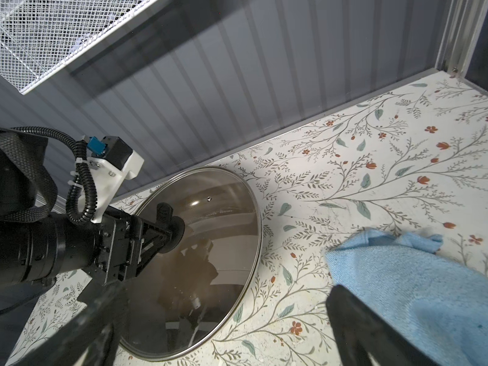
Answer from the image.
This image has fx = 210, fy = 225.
Is the light blue cloth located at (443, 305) to the gripper's left or to its right?
A) right
B) left
A)
From the tips of the fingers, how far forward along the approach axis is the light blue cloth?
A) 0.9 inches
B) 1.5 inches
C) 0.5 inches
D) 2.6 inches
D)
